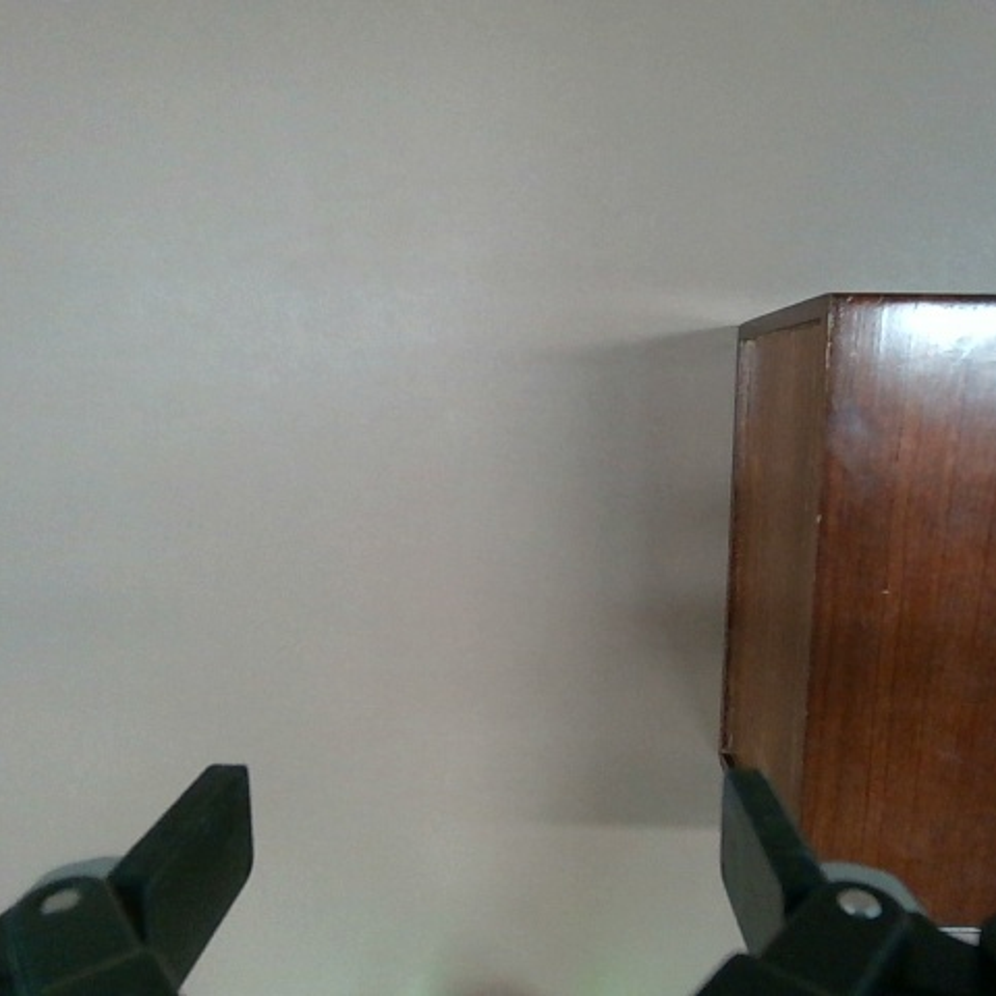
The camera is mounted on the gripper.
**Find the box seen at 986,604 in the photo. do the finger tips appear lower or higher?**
lower

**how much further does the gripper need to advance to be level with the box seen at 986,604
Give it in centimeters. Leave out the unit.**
25.2

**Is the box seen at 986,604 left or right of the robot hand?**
right

